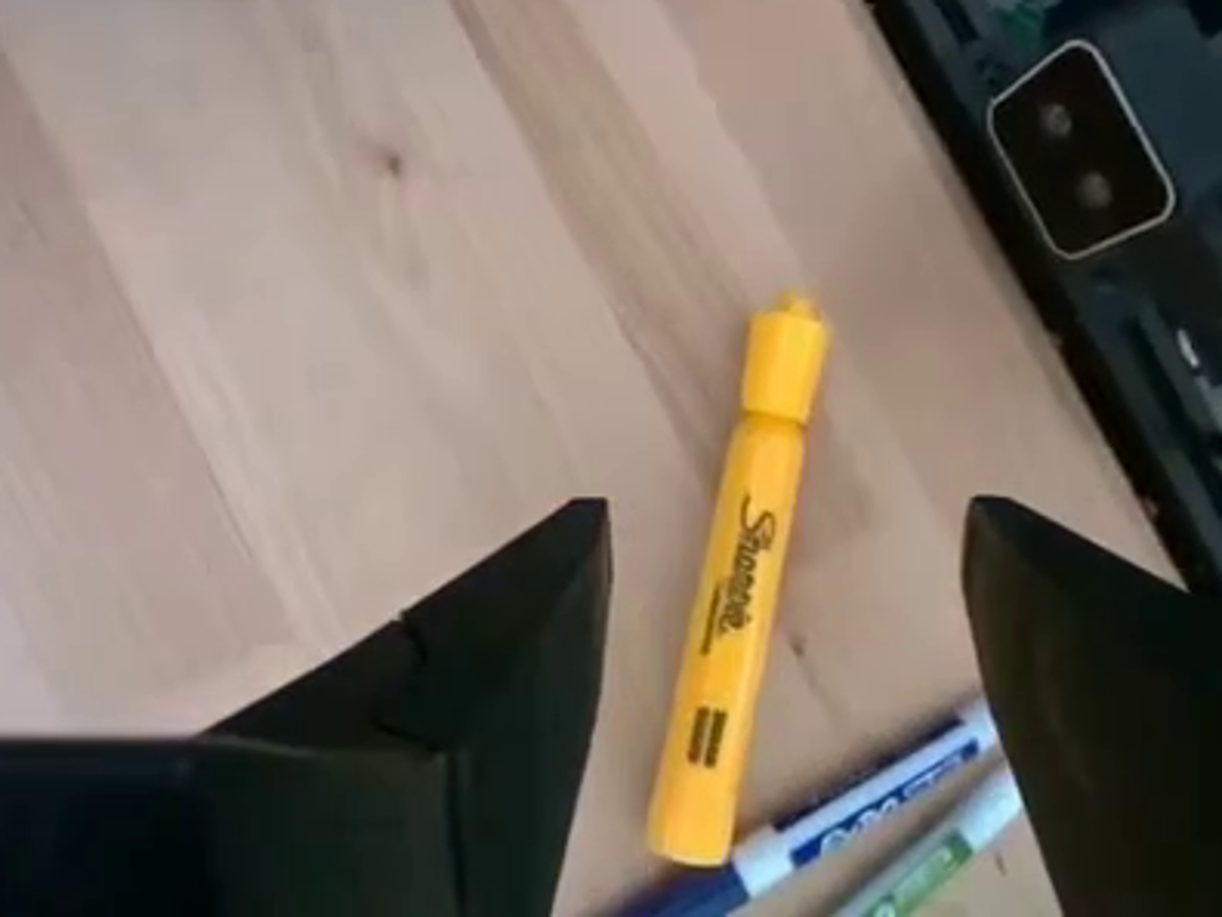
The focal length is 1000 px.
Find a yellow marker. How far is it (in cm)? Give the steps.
Position in the image: (745, 588)
Edge pixels: (702, 574), (778, 588)
Size in pixels = sqrt((778 - 702)**2 + (588 - 574)**2) = 77 px
True size ~ 1.7 cm
Distance from the camera = focal length * true size / size in pixels = 1000 * 1.7 / 77 = 22.1 cm
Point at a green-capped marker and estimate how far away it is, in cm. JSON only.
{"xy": [927, 866], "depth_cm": 22.2}
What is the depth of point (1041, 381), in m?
0.251
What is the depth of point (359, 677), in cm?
6.5
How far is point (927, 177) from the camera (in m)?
0.254
